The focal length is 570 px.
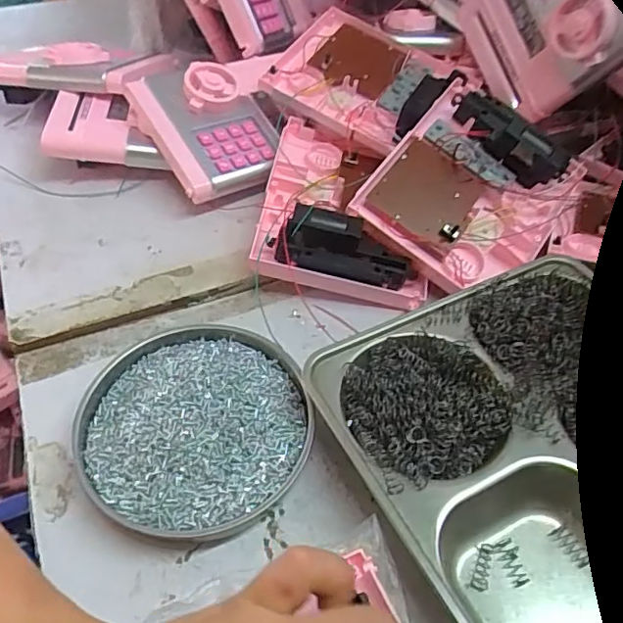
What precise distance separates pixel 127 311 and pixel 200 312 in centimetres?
5.1

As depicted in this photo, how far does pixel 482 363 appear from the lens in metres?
0.35

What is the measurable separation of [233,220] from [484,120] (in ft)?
0.71

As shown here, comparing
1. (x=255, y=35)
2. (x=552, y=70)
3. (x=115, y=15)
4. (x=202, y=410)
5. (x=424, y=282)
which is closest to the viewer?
(x=202, y=410)

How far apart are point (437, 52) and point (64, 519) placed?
1.673 feet

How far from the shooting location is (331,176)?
47.3 centimetres

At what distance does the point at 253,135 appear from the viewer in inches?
19.57

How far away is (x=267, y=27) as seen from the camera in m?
0.58

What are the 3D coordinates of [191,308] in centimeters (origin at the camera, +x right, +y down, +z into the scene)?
(-8.9, -0.3, 42.5)

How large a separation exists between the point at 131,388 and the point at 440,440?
0.619 ft

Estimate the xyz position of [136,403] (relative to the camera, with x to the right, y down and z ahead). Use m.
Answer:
(-0.105, 0.055, 0.344)

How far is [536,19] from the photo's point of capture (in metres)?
0.47

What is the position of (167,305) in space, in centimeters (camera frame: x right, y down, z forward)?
(-10.5, -0.5, 41.8)

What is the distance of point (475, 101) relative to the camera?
0.45 metres

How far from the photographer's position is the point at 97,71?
0.53m

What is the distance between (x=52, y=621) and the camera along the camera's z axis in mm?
206

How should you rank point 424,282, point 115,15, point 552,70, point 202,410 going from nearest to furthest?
point 202,410
point 424,282
point 552,70
point 115,15

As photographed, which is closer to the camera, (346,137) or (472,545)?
(472,545)

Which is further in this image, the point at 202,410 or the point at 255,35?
the point at 255,35

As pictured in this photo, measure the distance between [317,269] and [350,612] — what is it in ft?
0.82

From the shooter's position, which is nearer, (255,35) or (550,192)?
(550,192)

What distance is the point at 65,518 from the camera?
0.32m
